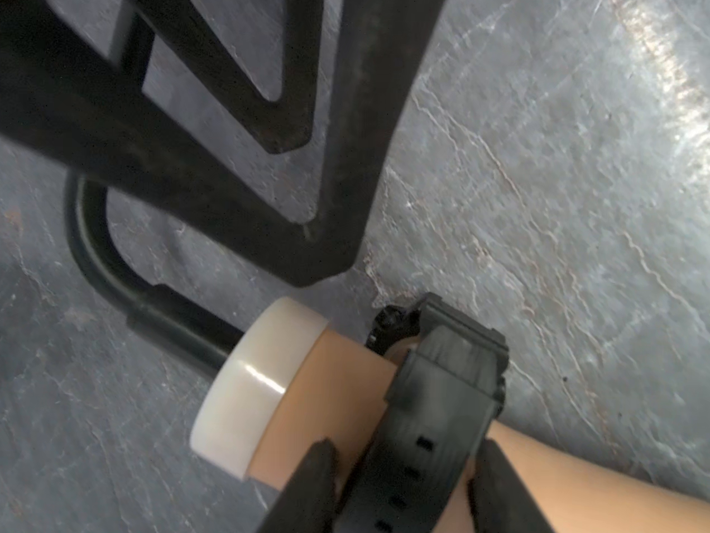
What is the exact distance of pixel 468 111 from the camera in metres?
0.138

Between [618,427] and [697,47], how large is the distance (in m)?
0.124

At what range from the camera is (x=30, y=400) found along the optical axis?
0.274 m

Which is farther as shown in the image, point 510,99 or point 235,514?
point 235,514

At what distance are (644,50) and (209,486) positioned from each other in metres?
0.267

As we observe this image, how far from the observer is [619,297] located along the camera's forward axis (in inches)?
4.87

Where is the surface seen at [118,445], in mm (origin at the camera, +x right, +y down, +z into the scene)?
(-135, 96, 243)

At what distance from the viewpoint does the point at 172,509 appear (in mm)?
229

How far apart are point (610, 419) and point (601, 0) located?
13.8cm

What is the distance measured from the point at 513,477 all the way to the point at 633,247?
90 mm

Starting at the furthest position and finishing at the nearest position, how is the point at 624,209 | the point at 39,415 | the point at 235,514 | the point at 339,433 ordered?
the point at 39,415 > the point at 235,514 > the point at 624,209 > the point at 339,433

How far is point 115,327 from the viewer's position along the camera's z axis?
0.233 m

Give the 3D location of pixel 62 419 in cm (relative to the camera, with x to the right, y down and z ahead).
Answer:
(-17.9, 8.8, 26.2)

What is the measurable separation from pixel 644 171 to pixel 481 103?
0.199ft

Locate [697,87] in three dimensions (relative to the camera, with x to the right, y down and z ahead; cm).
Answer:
(11.2, -5.4, 10.7)

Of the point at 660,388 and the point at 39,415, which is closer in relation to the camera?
the point at 660,388

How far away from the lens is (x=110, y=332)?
0.236m

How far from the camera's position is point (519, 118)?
0.131 meters

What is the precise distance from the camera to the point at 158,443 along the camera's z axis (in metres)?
0.229

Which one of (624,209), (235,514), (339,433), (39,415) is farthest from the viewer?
(39,415)

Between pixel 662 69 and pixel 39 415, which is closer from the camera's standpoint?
pixel 662 69

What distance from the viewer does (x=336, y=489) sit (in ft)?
0.302

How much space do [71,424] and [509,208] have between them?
11.15 inches
